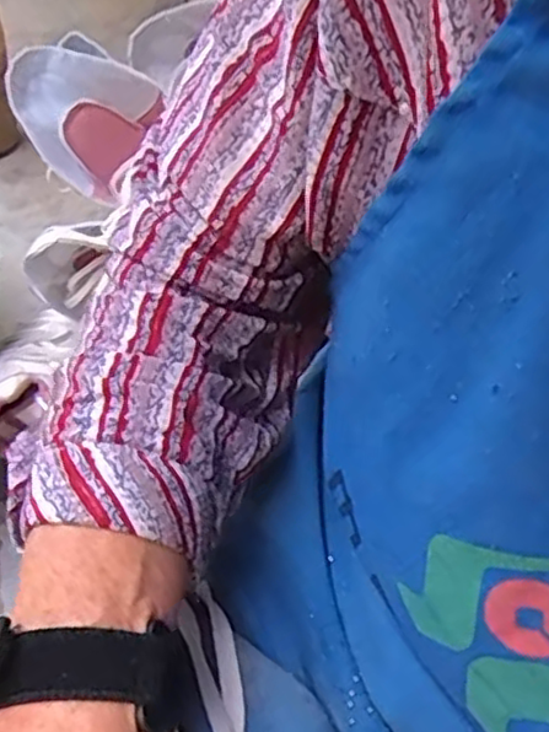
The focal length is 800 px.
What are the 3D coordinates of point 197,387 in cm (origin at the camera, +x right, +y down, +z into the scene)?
(-2.8, 0.8, 29.3)

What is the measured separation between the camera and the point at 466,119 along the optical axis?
0.207 metres

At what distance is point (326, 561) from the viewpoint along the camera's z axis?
0.340 meters

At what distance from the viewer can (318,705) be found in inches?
12.12

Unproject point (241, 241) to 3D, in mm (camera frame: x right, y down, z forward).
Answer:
(-12, -44, 286)

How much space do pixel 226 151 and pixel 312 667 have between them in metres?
0.205

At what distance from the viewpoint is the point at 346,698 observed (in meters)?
0.314

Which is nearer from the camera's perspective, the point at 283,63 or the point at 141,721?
the point at 141,721

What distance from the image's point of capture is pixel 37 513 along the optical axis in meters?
0.265

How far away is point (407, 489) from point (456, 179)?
9.8 centimetres

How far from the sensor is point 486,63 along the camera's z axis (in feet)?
0.655

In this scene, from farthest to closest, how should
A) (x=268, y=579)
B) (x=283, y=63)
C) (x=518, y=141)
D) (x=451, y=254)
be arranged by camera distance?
(x=268, y=579) > (x=283, y=63) > (x=451, y=254) > (x=518, y=141)

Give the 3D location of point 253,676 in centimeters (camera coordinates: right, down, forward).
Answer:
(-0.8, 12.3, 31.4)

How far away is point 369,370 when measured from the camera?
0.856 feet

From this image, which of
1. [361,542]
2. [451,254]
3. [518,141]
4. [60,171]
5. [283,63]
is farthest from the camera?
[60,171]

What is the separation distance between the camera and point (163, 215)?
11.66 inches

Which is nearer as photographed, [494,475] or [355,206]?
[494,475]

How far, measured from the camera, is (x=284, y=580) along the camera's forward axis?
0.343m

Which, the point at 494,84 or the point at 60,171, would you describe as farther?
the point at 60,171

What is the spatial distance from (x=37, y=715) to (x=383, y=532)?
12.4 cm

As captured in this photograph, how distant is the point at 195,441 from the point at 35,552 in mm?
67

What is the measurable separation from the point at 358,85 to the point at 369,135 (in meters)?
0.016

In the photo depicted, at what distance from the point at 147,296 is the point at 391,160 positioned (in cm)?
10.1
